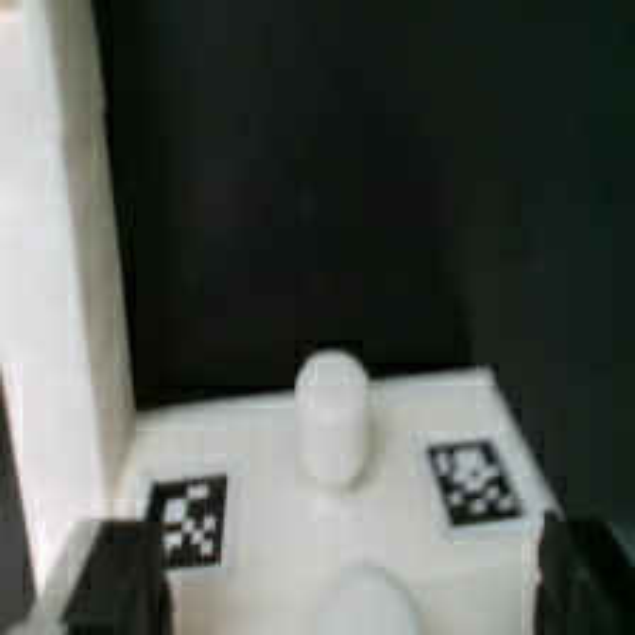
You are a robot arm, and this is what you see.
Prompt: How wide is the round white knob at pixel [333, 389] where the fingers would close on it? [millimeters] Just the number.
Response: 18

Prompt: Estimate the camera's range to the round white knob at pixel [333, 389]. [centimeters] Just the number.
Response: 12.1

